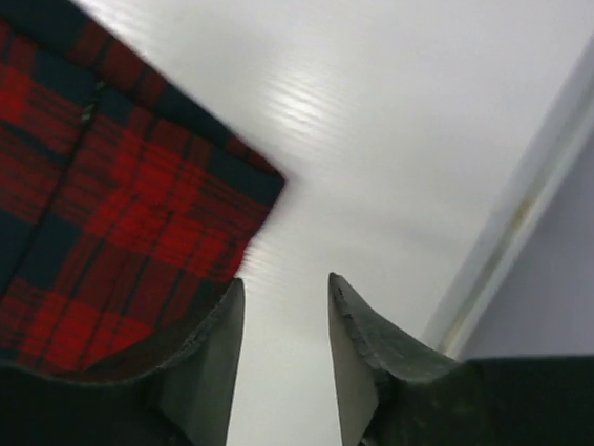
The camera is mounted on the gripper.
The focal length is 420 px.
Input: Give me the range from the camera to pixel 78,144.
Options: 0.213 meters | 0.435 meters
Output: 0.213 meters
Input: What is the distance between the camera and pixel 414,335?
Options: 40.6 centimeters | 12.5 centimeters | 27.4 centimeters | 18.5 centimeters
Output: 27.4 centimeters
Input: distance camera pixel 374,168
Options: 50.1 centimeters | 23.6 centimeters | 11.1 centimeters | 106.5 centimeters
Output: 23.6 centimeters
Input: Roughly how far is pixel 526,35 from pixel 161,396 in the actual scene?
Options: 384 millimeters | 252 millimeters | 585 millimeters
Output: 252 millimeters
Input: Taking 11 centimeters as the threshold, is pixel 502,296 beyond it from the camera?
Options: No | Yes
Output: Yes
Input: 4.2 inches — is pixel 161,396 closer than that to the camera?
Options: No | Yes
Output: Yes
